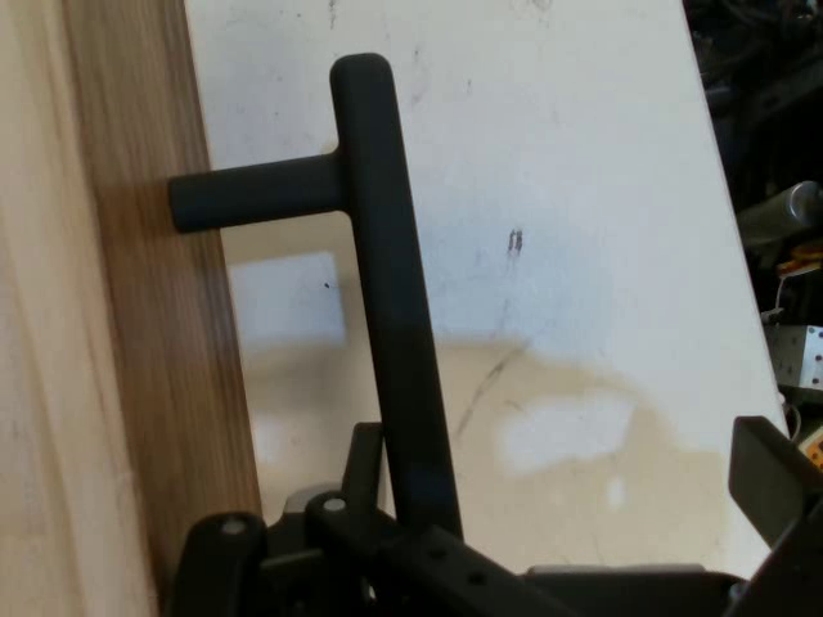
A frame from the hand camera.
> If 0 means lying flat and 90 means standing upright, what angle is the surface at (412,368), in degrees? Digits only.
10
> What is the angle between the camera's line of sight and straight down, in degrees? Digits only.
1
